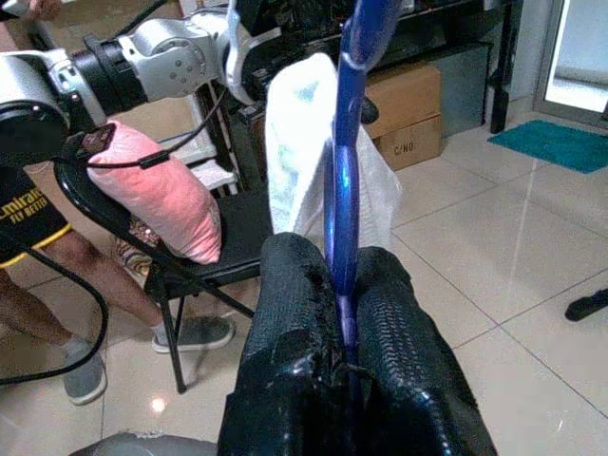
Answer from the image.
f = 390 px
1. how far away is the pink cushion at 153,194 from the camera in this shot
Roughly 32.4 in
2. I'm checking: point 294,247 further than 7.4 in from the camera? Reply YES or NO.
NO
3. Range to point 294,300?
Roughly 2.6 in
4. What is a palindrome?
It's a word or phrase that reads the same forwards and backwards, such as "level".
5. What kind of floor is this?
Shiny, light-coloured tiles indoors.
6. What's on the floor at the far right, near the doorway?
It's a teal mat.
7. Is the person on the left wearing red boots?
No, grey shoes.
